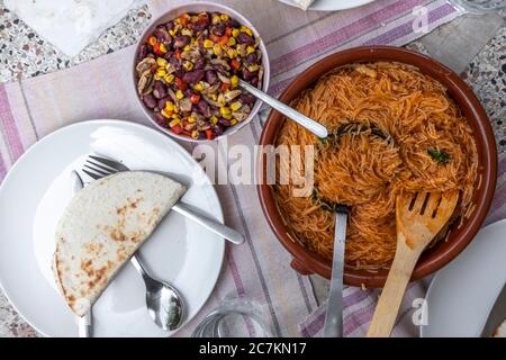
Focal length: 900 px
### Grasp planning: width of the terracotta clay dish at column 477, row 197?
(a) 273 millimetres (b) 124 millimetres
a

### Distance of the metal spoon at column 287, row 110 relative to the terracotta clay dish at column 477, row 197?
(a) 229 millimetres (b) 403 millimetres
a

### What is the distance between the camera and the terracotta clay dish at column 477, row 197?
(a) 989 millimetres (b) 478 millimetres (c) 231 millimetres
a

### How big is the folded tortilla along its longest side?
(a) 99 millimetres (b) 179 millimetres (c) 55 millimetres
b

